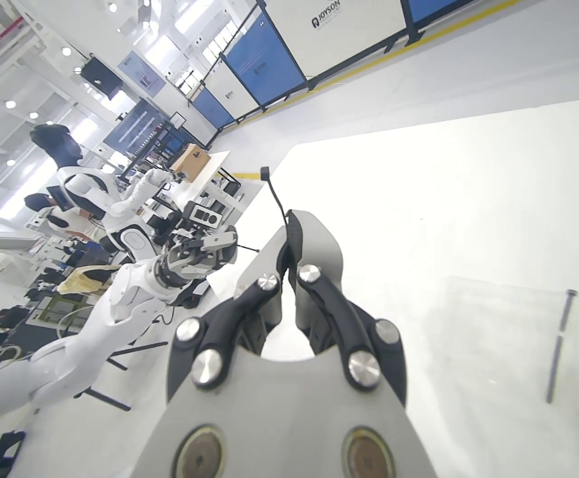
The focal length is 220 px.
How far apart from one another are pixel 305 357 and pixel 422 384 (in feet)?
0.53

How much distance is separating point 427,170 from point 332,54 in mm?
2771

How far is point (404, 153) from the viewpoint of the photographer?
42.9 centimetres

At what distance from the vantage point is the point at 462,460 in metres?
0.19

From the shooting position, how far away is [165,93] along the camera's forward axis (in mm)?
4244

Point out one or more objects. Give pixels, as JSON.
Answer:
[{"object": "spare black zip tie", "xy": [557, 349]}, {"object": "clear plastic sheet", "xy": [493, 325]}]

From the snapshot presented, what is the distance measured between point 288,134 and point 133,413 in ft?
9.89

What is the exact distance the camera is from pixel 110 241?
151.6cm

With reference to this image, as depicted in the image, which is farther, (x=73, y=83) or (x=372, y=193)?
(x=73, y=83)

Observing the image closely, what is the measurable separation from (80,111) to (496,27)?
6.63 meters

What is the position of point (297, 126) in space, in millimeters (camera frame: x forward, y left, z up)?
(2396, -62, 1182)

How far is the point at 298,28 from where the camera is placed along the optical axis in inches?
91.69

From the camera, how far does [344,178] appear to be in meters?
0.50

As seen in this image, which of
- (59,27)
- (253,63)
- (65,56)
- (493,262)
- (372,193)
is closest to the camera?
(493,262)

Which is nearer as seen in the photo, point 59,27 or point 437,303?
point 437,303

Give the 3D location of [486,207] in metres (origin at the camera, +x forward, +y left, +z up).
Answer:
(0.283, -0.268, 0.027)

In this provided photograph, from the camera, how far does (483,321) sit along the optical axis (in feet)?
0.75

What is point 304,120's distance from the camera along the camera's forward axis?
7.806 feet
